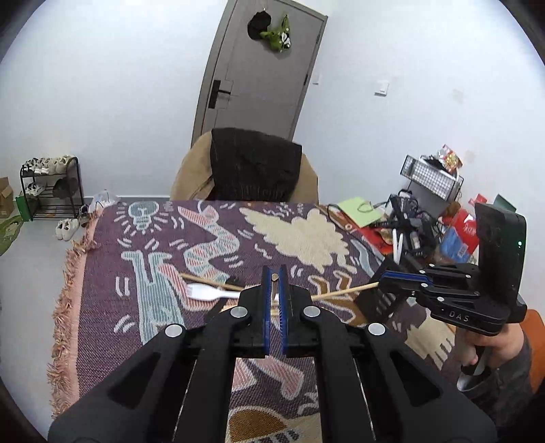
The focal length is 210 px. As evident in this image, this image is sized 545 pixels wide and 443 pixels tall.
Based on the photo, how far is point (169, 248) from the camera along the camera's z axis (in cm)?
35.5

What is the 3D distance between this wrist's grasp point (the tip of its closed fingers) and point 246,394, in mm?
183

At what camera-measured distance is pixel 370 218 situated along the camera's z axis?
26.61 inches

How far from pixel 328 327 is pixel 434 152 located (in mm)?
1038

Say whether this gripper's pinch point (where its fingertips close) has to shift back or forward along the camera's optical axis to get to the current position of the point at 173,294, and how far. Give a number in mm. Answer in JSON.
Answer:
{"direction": "forward", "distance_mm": 144}

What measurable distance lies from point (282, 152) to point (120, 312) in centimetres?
63.0

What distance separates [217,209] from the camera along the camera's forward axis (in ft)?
1.69

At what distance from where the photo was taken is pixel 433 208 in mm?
735

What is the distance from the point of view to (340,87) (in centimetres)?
122.9

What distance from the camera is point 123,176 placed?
1.37 metres

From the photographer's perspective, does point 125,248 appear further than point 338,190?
No

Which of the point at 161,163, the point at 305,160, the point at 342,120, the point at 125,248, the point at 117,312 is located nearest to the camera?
the point at 117,312

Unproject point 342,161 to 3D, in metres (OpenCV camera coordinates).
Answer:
(0.462, -0.374, 1.296)

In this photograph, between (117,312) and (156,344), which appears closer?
(156,344)

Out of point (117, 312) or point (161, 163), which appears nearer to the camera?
point (117, 312)

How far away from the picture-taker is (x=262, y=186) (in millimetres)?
634

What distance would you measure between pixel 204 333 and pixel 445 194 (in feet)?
2.81

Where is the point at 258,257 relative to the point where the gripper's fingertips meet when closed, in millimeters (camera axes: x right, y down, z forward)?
(-27, 41, 275)

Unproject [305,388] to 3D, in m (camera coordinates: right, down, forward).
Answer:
(0.043, 0.219, 0.201)

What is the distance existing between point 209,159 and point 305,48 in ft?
5.09

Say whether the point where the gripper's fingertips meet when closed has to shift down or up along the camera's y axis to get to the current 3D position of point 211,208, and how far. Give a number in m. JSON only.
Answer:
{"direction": "up", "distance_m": 0.061}

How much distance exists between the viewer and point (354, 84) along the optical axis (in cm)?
111.4

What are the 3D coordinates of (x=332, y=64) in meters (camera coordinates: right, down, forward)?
(0.472, -1.200, 1.263)

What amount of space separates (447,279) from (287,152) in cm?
61.2

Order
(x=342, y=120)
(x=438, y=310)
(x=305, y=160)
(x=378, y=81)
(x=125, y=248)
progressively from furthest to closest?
(x=342, y=120)
(x=378, y=81)
(x=305, y=160)
(x=125, y=248)
(x=438, y=310)

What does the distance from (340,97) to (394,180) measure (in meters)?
0.75

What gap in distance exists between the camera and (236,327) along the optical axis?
0.225 feet
